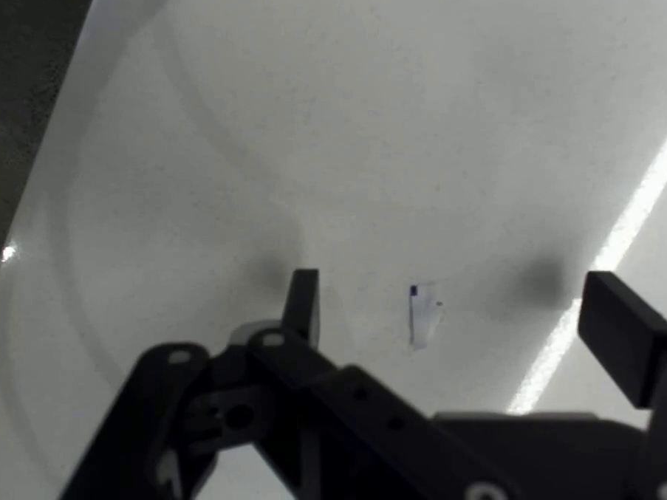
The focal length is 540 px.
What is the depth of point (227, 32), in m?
0.16
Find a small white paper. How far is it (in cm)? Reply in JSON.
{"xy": [423, 316], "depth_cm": 17.5}
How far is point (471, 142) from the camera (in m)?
0.16
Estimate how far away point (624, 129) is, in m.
0.16
